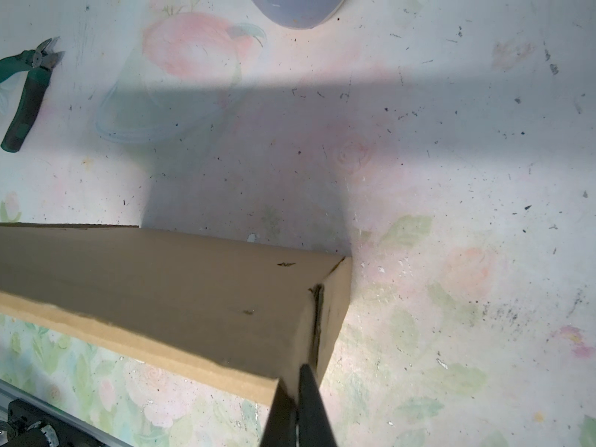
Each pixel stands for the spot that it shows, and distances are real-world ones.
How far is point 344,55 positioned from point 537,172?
207 millimetres

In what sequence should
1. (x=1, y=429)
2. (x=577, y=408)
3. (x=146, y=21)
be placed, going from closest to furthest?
(x=577, y=408)
(x=146, y=21)
(x=1, y=429)

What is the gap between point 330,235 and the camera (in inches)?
10.77

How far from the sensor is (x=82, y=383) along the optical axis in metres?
0.377

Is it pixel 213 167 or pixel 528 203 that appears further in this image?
pixel 213 167

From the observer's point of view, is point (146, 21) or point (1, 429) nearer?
point (146, 21)

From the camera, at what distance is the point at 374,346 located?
0.260 meters

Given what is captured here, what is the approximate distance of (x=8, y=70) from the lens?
0.411 meters

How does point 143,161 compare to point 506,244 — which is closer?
point 506,244

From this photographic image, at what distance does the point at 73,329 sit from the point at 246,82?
0.291 metres

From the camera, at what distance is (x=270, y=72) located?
294 millimetres

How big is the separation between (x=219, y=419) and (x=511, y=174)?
406 mm

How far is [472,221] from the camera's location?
239 millimetres

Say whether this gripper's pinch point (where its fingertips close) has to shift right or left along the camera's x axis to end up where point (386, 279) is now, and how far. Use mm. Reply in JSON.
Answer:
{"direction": "right", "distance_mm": 92}

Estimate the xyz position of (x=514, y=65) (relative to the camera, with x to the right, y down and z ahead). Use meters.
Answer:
(0.192, -0.131, 0.232)

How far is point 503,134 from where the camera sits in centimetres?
23.3

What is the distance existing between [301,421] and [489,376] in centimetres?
25.5

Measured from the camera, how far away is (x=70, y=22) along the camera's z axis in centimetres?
38.4

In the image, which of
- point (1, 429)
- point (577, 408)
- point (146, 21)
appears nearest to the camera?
point (577, 408)

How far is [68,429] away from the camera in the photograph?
370mm

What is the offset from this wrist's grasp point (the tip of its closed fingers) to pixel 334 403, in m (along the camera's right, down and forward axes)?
(0.041, 0.130, 0.177)

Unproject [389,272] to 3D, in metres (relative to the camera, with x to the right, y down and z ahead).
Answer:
(0.093, 0.047, 0.257)

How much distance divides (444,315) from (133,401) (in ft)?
1.382

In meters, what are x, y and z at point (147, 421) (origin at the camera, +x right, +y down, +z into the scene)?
(-0.213, 0.261, 0.341)

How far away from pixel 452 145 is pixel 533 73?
0.082 m

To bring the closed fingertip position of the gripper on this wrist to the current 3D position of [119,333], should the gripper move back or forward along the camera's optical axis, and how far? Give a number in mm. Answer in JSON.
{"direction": "back", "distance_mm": 17}

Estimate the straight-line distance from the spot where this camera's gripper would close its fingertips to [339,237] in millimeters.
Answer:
187
